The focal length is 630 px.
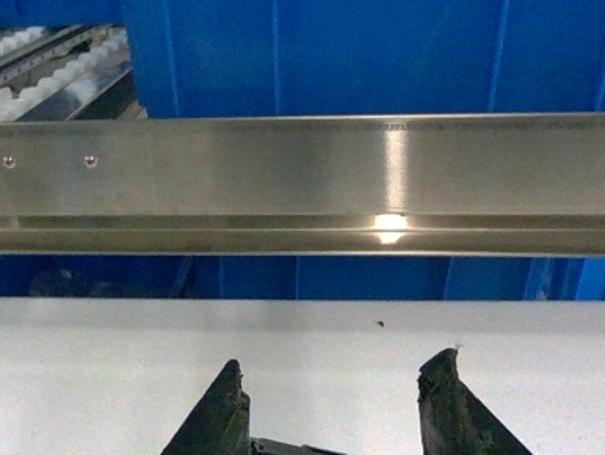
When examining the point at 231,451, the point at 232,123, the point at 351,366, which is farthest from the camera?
the point at 351,366

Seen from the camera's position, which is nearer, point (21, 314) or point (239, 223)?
point (239, 223)

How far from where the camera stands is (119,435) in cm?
41.7

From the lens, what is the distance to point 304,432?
41.6 centimetres

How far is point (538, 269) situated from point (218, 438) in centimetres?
75.7

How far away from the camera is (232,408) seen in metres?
0.08

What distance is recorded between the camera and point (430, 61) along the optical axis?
1.296 ft

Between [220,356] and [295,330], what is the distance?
0.202 feet

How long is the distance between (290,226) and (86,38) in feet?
1.93

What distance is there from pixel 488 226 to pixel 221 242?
0.18 m

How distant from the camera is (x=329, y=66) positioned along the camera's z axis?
1.300 feet

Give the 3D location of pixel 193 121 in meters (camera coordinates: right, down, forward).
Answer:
(-0.068, -0.066, 0.387)

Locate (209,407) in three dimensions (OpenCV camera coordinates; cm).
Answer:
(-1.3, 2.4, 8.4)

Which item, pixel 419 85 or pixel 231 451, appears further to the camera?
pixel 419 85

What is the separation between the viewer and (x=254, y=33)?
1.262ft

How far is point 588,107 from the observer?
1.340ft

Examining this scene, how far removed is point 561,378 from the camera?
449 millimetres

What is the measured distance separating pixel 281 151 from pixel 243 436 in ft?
1.05

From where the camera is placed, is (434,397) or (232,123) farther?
(232,123)

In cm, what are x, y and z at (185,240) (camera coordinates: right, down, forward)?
(-8.2, 0.9, 43.5)

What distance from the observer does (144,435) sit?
0.42 metres

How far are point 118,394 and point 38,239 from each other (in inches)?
4.93

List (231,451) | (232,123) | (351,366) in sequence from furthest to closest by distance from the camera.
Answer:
(351,366), (232,123), (231,451)
